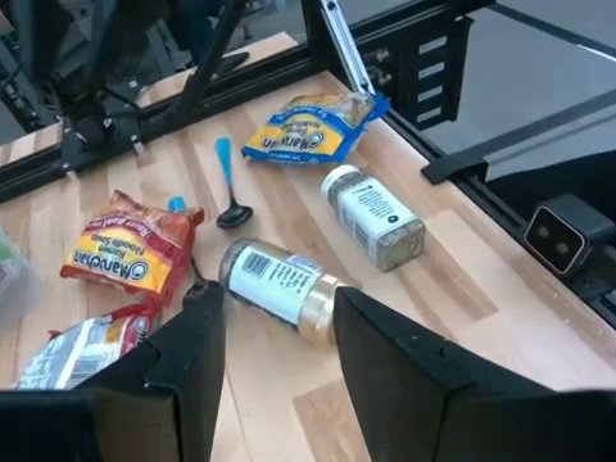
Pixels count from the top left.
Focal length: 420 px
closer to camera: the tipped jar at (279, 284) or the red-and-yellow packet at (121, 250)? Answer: tipped jar
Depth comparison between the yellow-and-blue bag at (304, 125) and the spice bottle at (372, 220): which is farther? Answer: yellow-and-blue bag
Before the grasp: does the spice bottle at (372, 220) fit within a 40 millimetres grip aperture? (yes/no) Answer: No.
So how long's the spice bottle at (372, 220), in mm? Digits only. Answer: 113
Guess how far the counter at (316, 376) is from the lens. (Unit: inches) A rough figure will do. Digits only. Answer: 13
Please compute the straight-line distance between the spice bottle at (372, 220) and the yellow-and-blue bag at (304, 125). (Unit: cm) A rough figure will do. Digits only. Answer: 17
